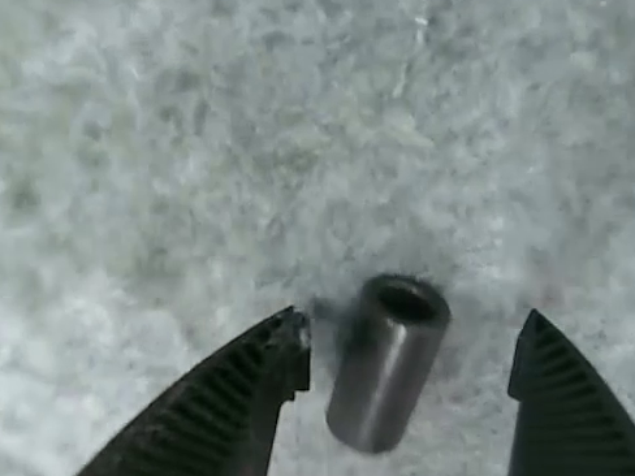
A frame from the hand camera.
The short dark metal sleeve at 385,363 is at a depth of 11.1 cm.
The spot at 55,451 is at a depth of 15.1 cm.
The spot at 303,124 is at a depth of 10.3 cm.
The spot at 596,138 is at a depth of 10.1 cm.
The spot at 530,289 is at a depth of 11.8 cm.
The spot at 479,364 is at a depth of 12.9 cm.
